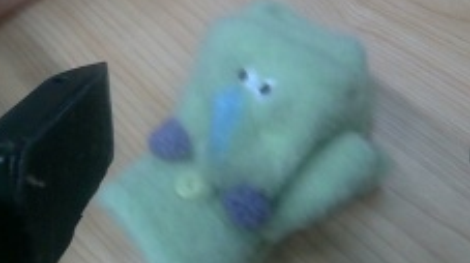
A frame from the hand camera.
**How long is the green fuzzy glove at its longest point? Roughly is fine.**
11 cm

**What's the grasp width for the green fuzzy glove? Roughly is fine.**
7 cm

